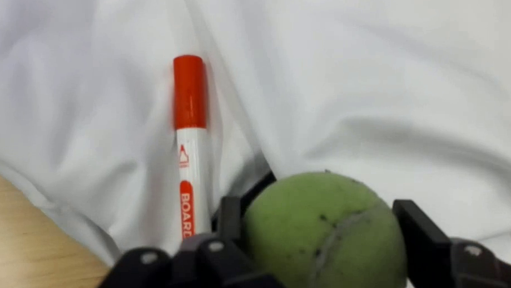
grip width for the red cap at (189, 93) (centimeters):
1.5
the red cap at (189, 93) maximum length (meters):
0.037
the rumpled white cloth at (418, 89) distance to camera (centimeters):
20.0
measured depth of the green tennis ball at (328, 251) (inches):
5.1
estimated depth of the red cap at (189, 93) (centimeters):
20.7
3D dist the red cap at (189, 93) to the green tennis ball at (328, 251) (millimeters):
115
